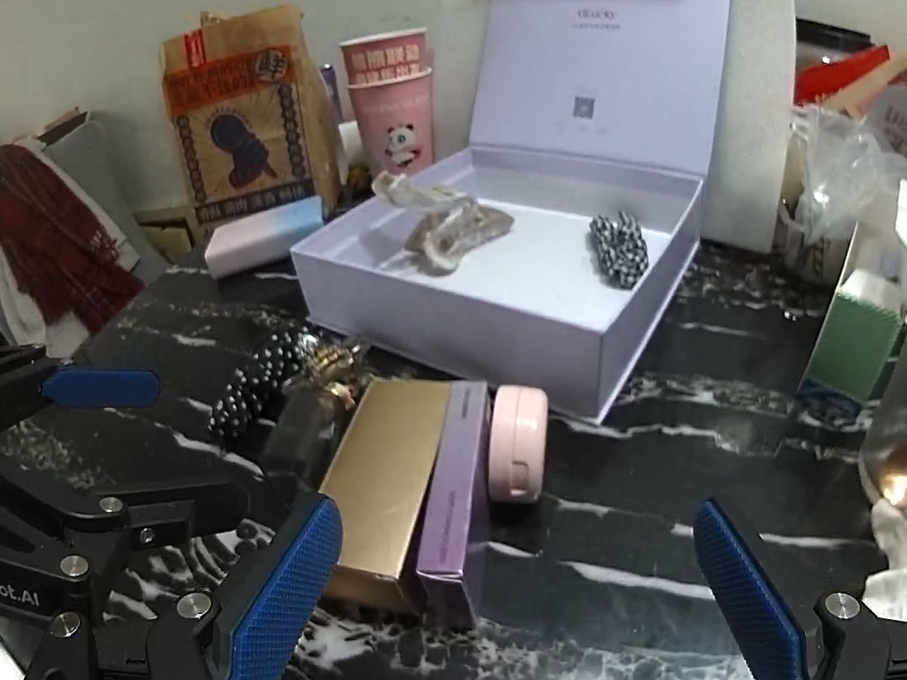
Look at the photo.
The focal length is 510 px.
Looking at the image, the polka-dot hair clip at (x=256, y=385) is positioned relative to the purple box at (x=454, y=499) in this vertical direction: up.
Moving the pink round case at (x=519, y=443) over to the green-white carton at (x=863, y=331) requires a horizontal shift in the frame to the right.
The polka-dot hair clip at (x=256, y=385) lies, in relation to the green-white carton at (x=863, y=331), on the left side of it in the image.
